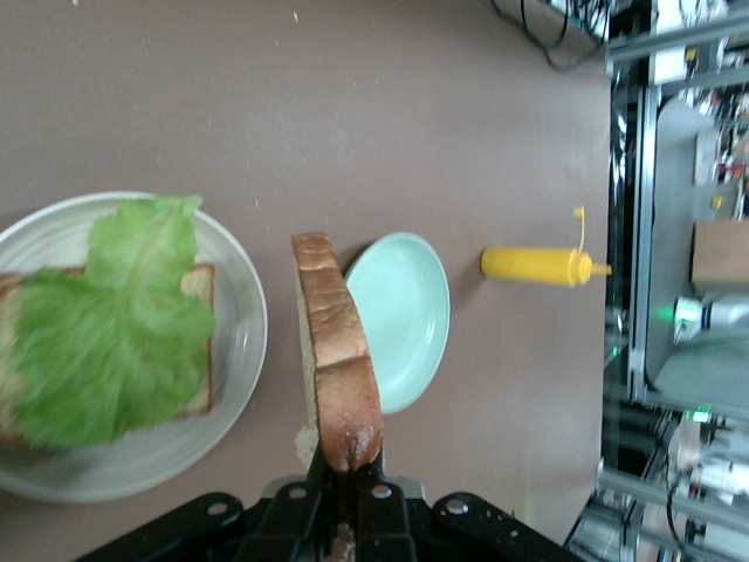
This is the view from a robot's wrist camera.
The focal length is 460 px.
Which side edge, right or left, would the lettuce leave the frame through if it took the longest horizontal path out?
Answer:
Right.
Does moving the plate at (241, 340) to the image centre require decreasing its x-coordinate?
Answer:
No.
